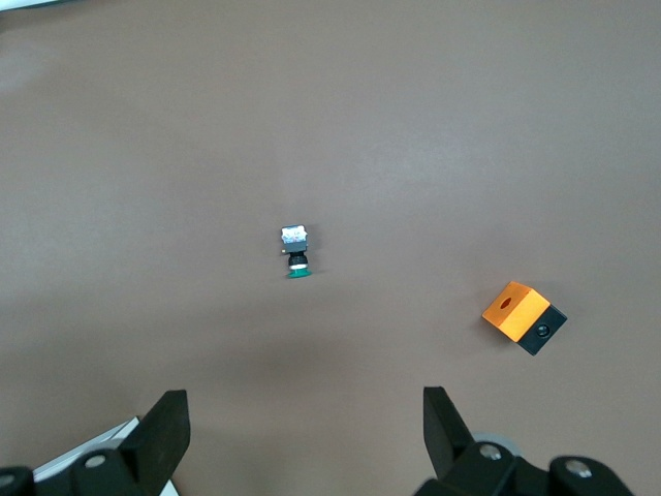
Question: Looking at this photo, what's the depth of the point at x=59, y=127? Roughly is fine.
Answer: Approx. 63 centimeters

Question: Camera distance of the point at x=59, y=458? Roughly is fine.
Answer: Approx. 66 centimeters

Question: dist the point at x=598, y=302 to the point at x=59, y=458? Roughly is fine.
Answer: Approx. 90 centimeters

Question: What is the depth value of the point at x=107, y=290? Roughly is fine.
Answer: Approx. 65 centimeters

